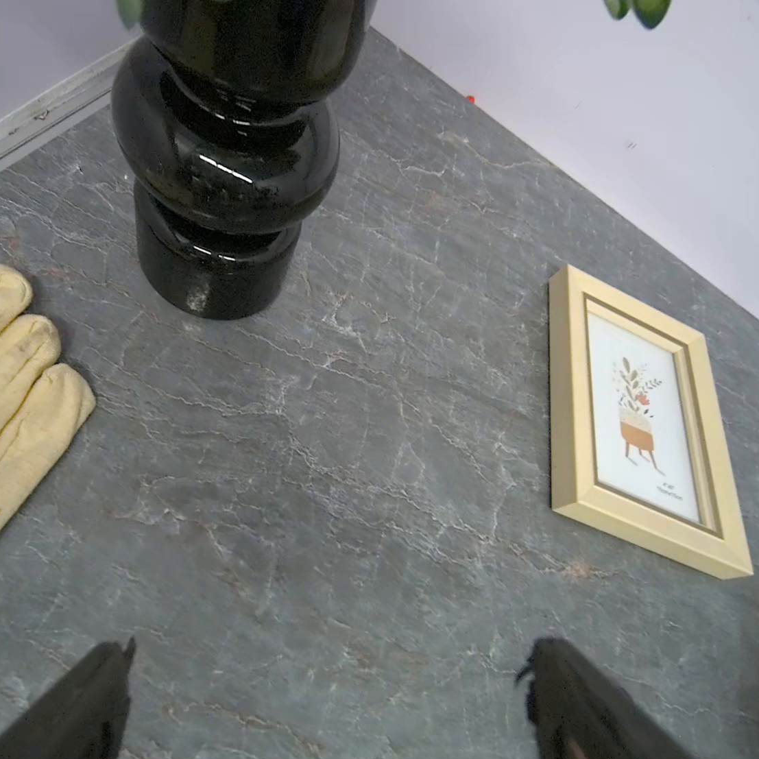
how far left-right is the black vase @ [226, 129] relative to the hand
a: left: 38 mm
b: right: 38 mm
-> a
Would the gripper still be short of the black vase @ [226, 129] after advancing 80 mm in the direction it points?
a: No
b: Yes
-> b
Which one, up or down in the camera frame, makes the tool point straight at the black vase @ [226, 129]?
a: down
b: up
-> b
